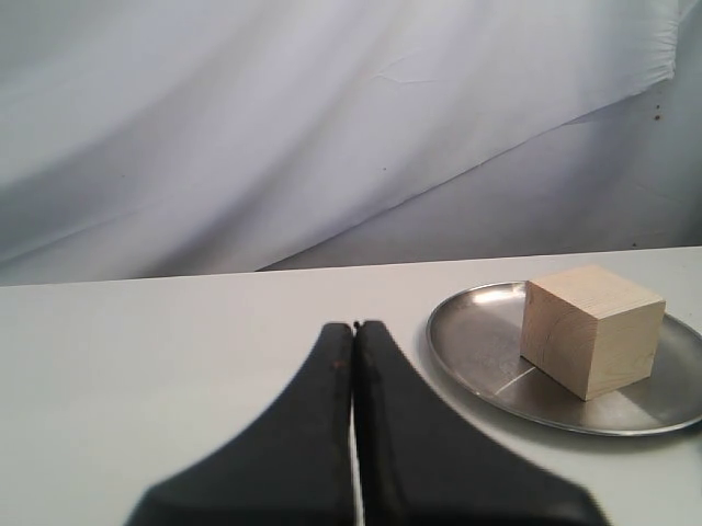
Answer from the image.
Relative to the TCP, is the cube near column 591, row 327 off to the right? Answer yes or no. Yes
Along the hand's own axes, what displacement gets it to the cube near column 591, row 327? Right 148 mm, down 97 mm, forward 195 mm
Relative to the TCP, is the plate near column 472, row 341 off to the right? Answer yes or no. Yes
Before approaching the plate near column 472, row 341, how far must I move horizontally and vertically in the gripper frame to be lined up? Right 95 mm, down 152 mm
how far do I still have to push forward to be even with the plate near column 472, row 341 About 268 mm
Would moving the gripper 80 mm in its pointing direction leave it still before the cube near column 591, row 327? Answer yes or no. Yes
